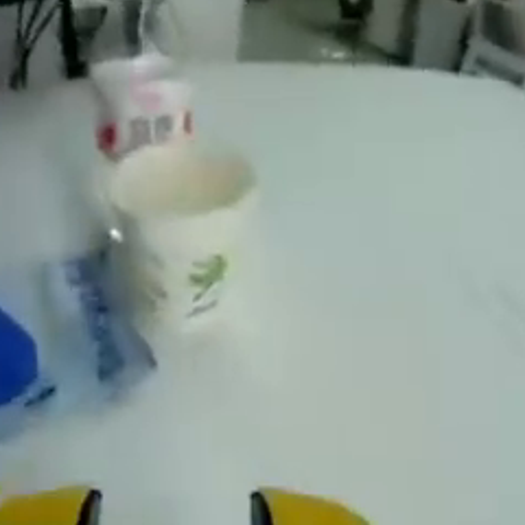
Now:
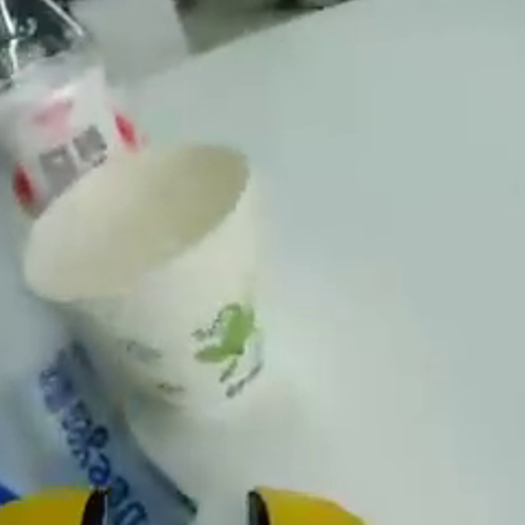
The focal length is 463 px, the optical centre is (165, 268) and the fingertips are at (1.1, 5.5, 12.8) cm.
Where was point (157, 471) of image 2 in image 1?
[139, 338]
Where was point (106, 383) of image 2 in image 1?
[116, 279]
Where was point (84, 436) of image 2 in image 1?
[93, 308]
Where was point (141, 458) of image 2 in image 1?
[128, 330]
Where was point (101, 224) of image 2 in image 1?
[160, 179]
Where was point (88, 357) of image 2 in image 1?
[108, 259]
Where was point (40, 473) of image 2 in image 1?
[52, 326]
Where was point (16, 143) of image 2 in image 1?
[119, 104]
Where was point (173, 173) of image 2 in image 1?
[212, 166]
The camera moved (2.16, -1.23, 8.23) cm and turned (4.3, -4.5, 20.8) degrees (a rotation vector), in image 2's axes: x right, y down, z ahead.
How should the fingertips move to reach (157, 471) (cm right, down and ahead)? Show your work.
Same point in image 1: (139, 338)
Lens distortion: too large to triangulate
Depth by eye ≈ 13.0 cm
Right of the camera ≈ -0.3 cm
Down from the camera ≈ 6.1 cm
From the fingertips = (right, down, depth) - fingertips = (-0.3, 6.1, 13.0) - (1.1, 5.5, 12.8) = (-1.4, 0.6, 0.2) cm
Between the fingers? yes
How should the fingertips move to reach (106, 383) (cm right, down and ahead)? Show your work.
Same point in image 1: (116, 279)
Lens distortion: small
With the camera's turn undone = (116, 279) rotated by (-4.3, 4.5, -20.8) degrees = (165, 323)
Parallax in y = 323 - 383 = -60 px
Pixels from centre = 323 - 268 = 55 px
Depth = (focal length · move down - pixels from centre · move ahead) / parallax = (463 · (-1.23) - 55 · 8.23) / (-60) = (-569.49 - 452.65) / (-60) = -1022.14 / (-60) = 17.0 cm
Right of the camera = (x - centre x) · depth / focal length = (106 - 165) · 17.0 / 463 = -2.2 cm
Down from the camera = (y - centre y) · depth / focal length = (383 - 268) · 17.0 / 463 = 4.2 cm
From the fingertips = (right, down, depth) - fingertips = (-2.2, 4.2, 17.0) - (1.1, 5.5, 12.8) = (-3.3, -1.3, 4.2) cm
Between the fingers? no
